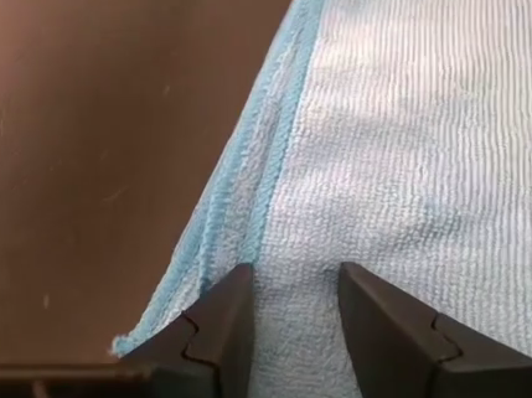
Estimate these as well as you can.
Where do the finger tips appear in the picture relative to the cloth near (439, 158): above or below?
below
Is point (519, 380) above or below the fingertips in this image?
below
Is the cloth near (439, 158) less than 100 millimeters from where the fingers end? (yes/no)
yes
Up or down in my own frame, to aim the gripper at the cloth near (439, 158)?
up
